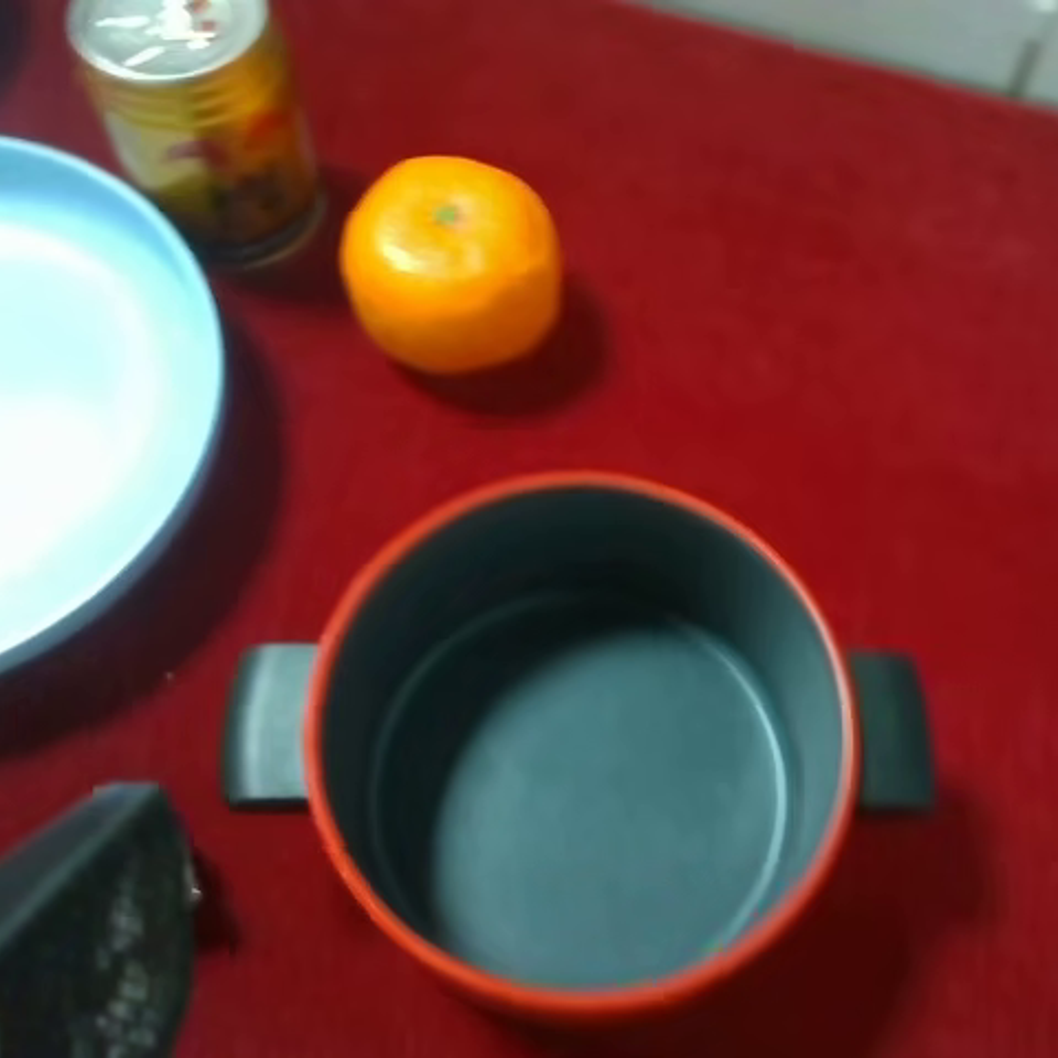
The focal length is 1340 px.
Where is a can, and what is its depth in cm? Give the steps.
Position in the image: (190, 87)
Edges: (114, 146), (295, 97)
Apparent size = sqrt((295 - 114)^2 + (146 - 97)^2) = 188 px
Real size: about 6.0 cm
Depth = focal length * real size / apparent size = 1340 * 6.0 / 188 = 42.8 cm
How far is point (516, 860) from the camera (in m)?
0.401
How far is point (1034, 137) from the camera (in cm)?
54.7
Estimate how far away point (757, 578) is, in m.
0.391
